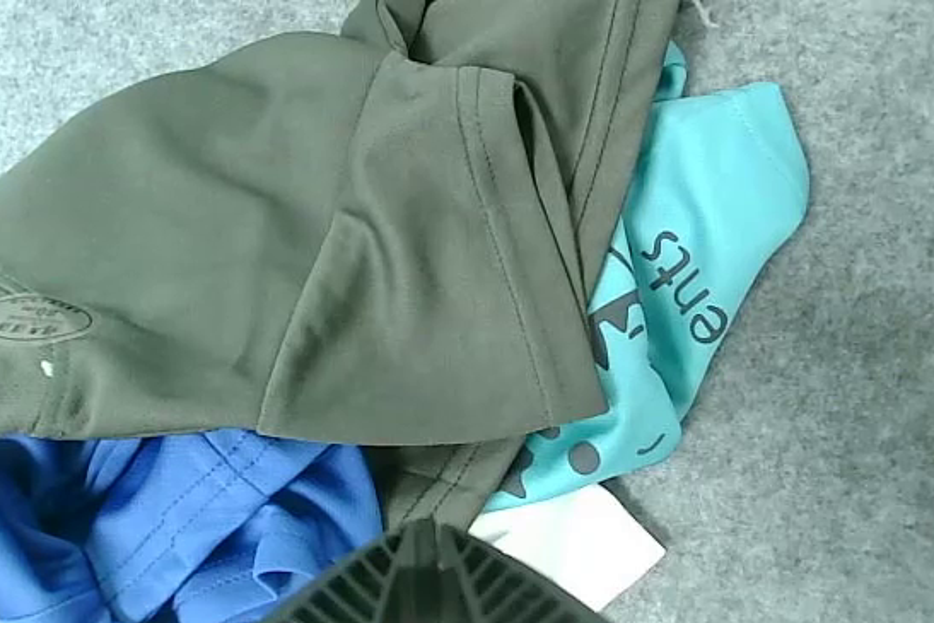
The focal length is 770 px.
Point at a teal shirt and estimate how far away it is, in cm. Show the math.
Location: (690, 273)
Opposite edges: (596, 482), (755, 84)
Apparent span = sqrt((755 - 596)**2 + (482 - 84)**2) = 429 px
True span ~ 14.3 cm
Depth = focal length * true span / apparent span = 770 * 14.3 / 429 = 25.7 cm
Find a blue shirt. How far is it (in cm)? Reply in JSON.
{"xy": [145, 547], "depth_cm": 22.8}
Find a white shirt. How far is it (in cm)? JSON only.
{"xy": [564, 547], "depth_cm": 25.7}
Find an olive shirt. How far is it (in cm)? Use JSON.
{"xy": [279, 239], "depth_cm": 24.8}
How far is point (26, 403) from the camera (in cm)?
20.6
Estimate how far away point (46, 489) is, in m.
0.24
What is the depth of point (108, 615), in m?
0.23
